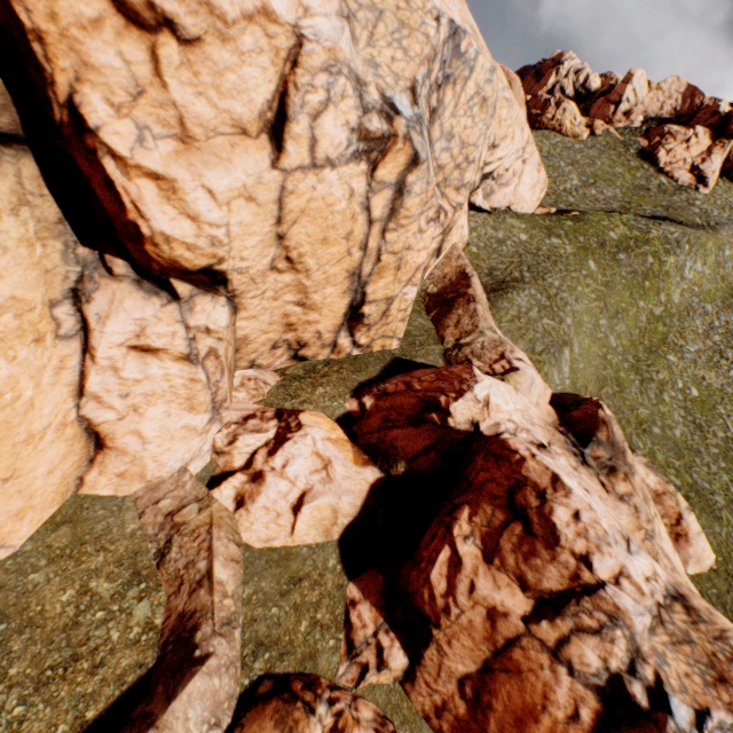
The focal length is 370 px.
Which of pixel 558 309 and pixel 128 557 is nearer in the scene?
pixel 128 557

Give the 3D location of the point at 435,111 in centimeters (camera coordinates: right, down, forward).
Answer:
(279, -1026, 1476)

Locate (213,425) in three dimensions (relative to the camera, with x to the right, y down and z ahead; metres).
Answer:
(-5.86, 2.26, 14.04)

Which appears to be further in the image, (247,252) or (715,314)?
(715,314)

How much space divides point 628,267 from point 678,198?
1354 inches

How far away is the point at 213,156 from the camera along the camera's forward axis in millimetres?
10219

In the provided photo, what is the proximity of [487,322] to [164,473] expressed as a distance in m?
20.1

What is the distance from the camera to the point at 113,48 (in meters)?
8.49

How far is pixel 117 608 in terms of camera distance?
1058cm

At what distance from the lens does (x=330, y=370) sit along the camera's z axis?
1980 centimetres

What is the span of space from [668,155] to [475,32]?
66684 millimetres

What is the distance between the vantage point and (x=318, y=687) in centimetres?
1076

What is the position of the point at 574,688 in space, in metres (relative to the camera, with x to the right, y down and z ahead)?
(5.92, 9.17, 10.43)

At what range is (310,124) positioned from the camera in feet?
36.2

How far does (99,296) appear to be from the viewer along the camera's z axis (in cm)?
1177

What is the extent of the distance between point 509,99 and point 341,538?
33009 millimetres

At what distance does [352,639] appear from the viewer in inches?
482

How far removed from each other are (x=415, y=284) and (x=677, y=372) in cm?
3032

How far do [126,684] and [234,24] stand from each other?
17.2 meters

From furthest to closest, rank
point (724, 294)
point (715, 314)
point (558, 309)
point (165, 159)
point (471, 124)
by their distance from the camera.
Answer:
point (724, 294) → point (715, 314) → point (558, 309) → point (471, 124) → point (165, 159)

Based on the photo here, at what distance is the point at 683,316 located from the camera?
124 ft

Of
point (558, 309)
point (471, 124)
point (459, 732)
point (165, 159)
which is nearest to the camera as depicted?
point (165, 159)

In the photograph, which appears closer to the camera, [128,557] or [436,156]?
[128,557]
